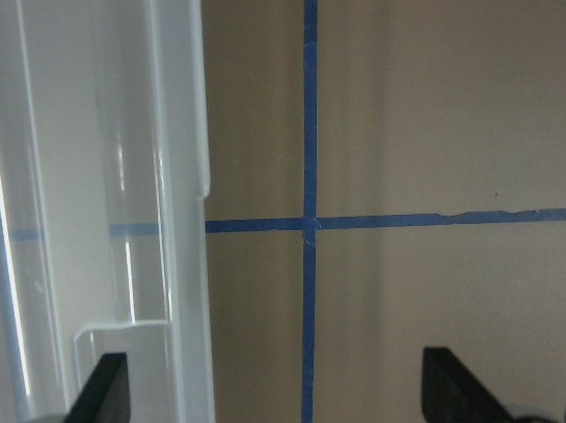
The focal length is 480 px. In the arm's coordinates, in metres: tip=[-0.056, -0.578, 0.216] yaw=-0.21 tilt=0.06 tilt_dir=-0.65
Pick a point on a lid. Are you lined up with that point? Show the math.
Lid: pixel (55, 187)
Where the gripper would land: (237, 222)
Offset right in the image ≈ -0.137 m
Offset up in the image ≈ 0.033 m
Image right, in the arm's axes = (cos(yaw), sin(yaw)) = (cos(-0.21), sin(-0.21)) = (0.978, -0.208)
Image up, in the arm's axes = (-sin(yaw), cos(yaw)) = (0.208, 0.978)
Move = offset right * image right + offset up * image up = -0.137 * (0.978, -0.208) + 0.033 * (0.208, 0.978) = (-0.127, 0.061) m
New position = tip + move = (-0.056, -0.578) + (-0.127, 0.061) = (-0.183, -0.517) m
Length of the move = sqrt((-0.127)^2 + 0.061^2) = 0.141 m
Lined up (within 0.02 m)? 0.141 >= 0.02, so no
